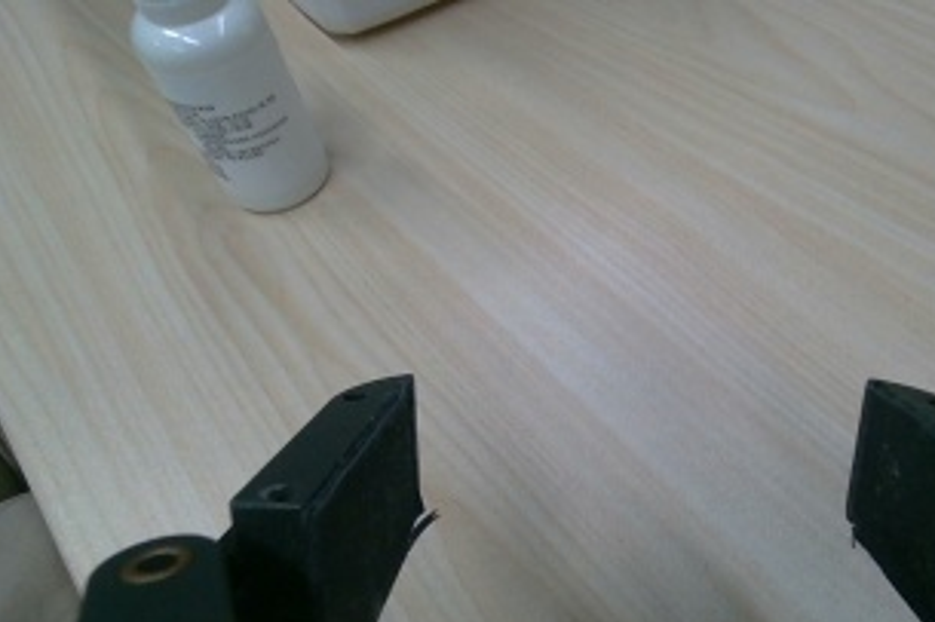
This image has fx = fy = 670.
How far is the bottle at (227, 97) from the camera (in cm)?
16.9
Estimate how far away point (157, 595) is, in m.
0.06
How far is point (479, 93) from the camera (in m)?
0.22
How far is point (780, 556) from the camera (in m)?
0.14
